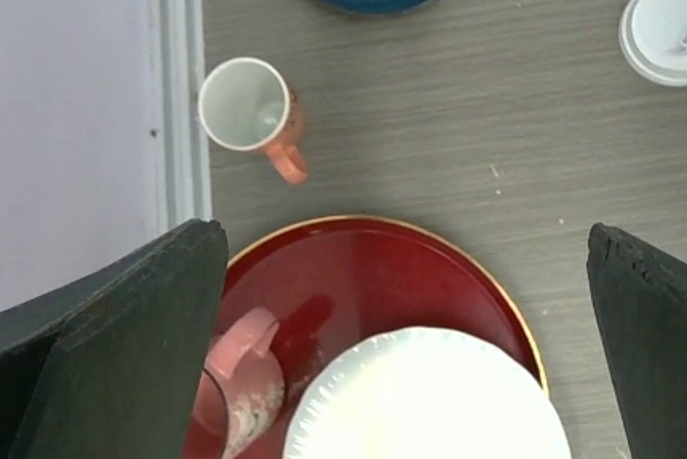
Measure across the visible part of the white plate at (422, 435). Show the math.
Actual size ~ 19.8 cm
Opposite edges: (289, 431), (563, 431)
Size in the image = 563 - 289 = 274 px
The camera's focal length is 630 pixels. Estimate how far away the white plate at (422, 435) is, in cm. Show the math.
Depth = focal length * actual size / size in the image = 630 * 19.8 / 274 = 45.5 cm
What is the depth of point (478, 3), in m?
0.541
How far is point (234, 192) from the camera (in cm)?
53.7
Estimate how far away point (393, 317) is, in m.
0.503
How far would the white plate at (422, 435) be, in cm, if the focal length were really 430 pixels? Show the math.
Depth = focal length * actual size / size in the image = 430 * 19.8 / 274 = 31.1 cm
